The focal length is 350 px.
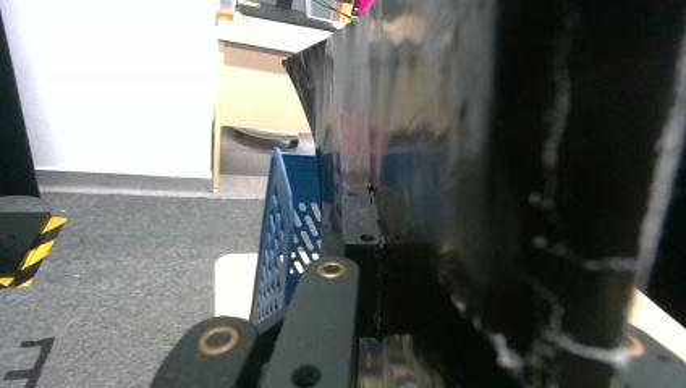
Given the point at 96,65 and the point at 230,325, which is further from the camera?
the point at 96,65

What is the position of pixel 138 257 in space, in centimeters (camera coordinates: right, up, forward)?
(-71.3, -22.7, 122.0)

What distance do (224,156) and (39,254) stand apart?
93.4cm

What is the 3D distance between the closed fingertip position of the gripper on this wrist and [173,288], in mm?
1223

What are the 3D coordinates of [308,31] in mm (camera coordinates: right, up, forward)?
(-144, 699, 1506)

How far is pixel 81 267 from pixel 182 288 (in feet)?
1.079

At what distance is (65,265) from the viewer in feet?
3.696

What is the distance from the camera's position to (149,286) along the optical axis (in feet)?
3.721

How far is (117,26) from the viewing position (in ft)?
3.852

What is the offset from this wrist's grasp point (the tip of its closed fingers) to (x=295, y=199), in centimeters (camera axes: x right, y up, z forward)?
(-5.0, 0.1, 18.2)

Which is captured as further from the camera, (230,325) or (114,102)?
(114,102)

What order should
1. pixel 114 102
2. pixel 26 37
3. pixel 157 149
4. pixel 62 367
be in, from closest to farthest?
1. pixel 62 367
2. pixel 26 37
3. pixel 114 102
4. pixel 157 149

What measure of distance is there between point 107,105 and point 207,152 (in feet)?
1.317

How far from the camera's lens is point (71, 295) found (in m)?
1.050

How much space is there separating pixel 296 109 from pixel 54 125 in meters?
0.911

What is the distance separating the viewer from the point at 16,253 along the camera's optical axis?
112.5cm

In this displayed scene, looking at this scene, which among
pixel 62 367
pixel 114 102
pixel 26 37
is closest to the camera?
pixel 62 367

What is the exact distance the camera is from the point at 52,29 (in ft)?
3.708

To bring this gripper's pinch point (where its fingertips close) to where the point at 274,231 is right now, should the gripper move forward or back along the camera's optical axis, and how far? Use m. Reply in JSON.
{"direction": "forward", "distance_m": 0.139}

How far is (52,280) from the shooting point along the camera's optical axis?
3.526 ft

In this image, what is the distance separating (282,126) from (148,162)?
0.585m

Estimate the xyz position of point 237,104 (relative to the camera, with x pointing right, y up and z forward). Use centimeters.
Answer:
(-43.6, 37.1, 145.7)

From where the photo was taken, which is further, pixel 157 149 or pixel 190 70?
pixel 157 149

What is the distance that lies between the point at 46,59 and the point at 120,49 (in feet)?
0.758

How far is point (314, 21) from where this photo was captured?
5.473ft

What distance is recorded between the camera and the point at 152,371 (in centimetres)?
92.5

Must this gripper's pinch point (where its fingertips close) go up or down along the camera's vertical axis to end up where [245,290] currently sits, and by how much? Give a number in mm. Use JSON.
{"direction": "down", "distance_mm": 127}
